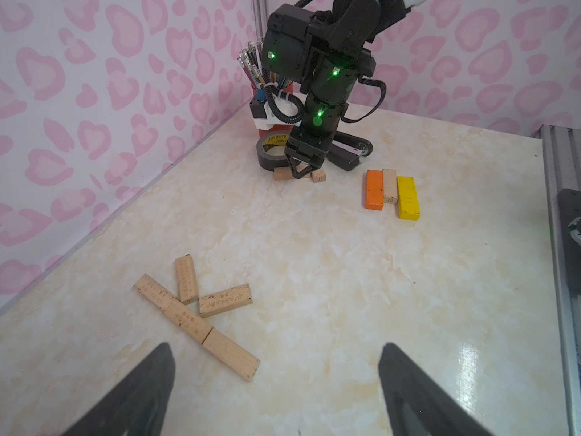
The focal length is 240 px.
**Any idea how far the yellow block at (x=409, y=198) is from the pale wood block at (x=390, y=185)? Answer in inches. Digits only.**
1.6

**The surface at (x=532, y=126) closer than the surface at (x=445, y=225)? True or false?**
false

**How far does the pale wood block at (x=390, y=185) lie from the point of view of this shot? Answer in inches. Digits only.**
18.4

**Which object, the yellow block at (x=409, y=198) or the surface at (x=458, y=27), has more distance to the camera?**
surface at (x=458, y=27)

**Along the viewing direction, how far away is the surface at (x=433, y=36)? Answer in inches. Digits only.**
21.9

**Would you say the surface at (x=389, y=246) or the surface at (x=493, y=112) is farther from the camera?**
surface at (x=493, y=112)

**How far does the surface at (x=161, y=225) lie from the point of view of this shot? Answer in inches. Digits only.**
17.9

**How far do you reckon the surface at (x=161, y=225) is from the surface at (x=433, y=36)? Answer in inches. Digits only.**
27.3

